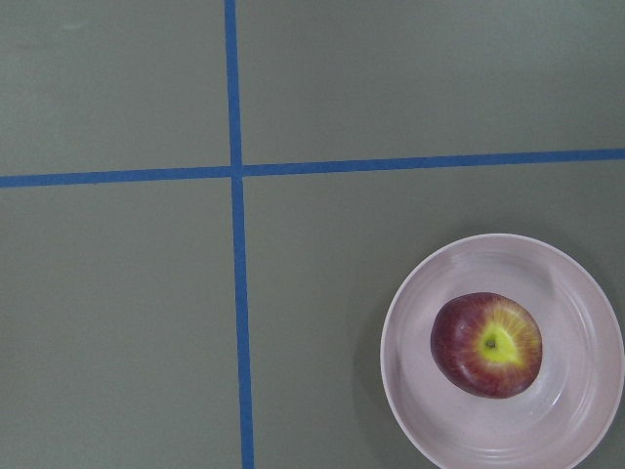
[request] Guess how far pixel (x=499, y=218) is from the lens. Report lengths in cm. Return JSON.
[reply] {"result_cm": 40.3}
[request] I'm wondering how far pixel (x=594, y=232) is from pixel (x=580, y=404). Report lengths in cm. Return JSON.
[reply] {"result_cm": 14.9}
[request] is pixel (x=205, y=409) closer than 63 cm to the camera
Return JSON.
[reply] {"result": true}
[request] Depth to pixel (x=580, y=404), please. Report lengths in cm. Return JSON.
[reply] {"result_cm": 37.7}
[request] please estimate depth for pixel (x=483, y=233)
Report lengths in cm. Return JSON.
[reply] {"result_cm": 40.2}
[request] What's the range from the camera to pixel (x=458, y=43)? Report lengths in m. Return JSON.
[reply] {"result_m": 0.420}
